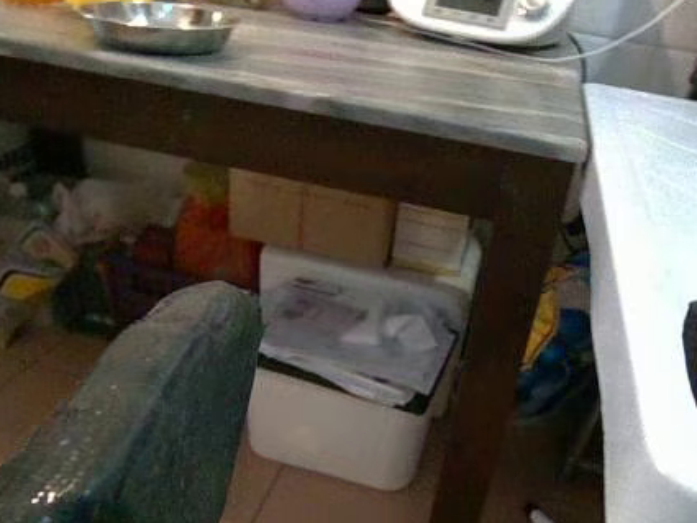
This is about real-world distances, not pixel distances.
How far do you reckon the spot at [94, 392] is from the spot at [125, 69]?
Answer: roughly 61.7 centimetres
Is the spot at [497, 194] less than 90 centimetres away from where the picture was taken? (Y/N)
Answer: Y
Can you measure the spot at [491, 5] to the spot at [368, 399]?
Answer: roughly 55.9 centimetres
